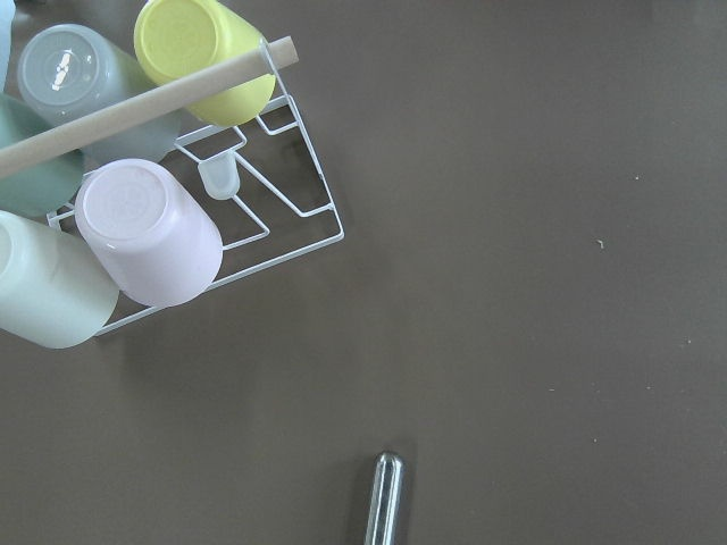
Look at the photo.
1. What's the camera depth reading for point (569, 148)? A rough figure will do.
It's roughly 44 cm from the lens.
2. What's the camera's distance to point (329, 68)? A rough figure will do.
Maybe 46 cm.
3. Tell me the distance from the viewpoint to point (440, 187). A rough figure will do.
It's about 44 cm away.
4. Point (610, 78) to point (109, 282), how far? A rough figure will do.
It's about 43 cm.
5. Please determine how far apart point (422, 212) and point (329, 68) are. A rough figure will do.
roughly 15 cm
6. Determine whether point (610, 78) is located at a distance greater than 70 cm from the camera. Answer yes or no.
no
7. Is point (109, 282) nearer the camera than point (422, 212) is? Answer yes or no.
yes
8. What is the direct line distance between point (440, 187) and point (569, 148)? A rough figure will do.
The distance is about 11 cm.
